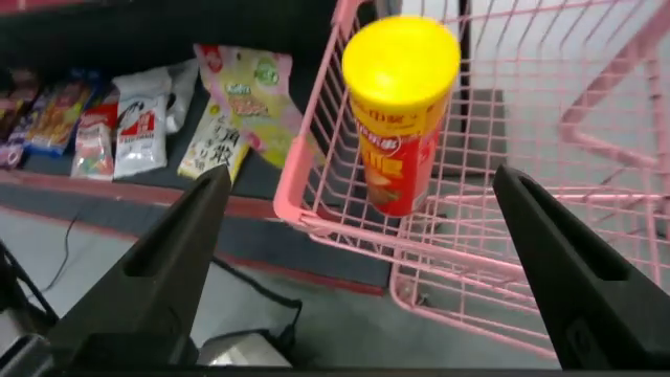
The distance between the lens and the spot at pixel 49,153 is 79.3 centimeters.
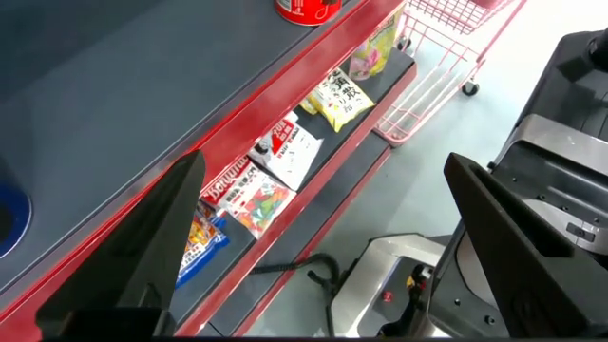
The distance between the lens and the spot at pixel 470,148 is 136.0 centimeters.
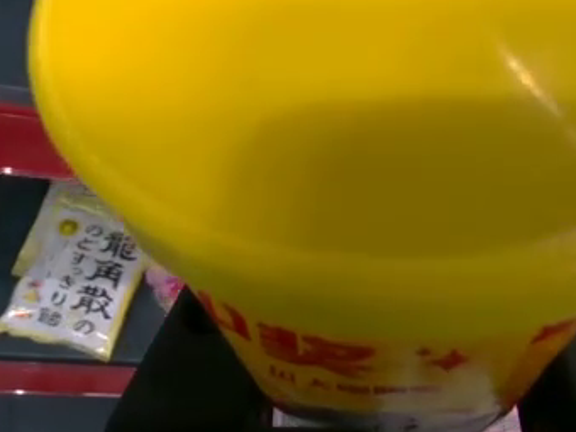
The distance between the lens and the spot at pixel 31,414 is 99.2 centimeters.
